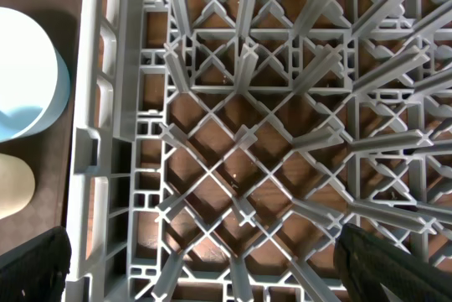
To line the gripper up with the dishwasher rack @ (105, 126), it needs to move 7.1 centimetres left.
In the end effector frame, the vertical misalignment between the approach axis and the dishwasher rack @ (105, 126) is 0.2 centimetres up.
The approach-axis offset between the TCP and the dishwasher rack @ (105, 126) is 12.2 centimetres.
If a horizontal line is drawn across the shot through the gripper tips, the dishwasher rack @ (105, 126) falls above it.
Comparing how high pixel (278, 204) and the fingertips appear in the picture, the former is higher.
